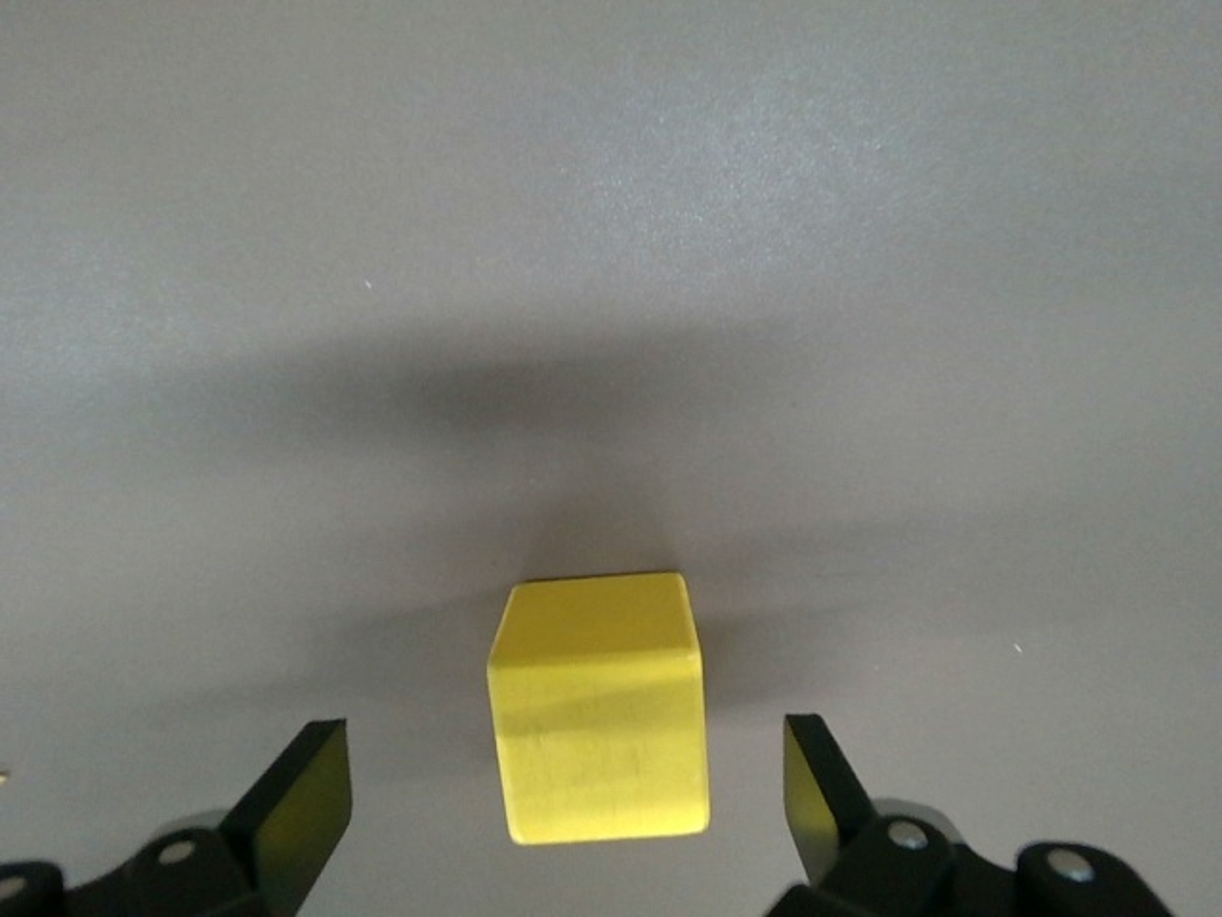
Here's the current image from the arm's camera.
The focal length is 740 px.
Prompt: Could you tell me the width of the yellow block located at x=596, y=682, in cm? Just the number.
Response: 4.9

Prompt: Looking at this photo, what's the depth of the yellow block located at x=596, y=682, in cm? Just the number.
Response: 17.0

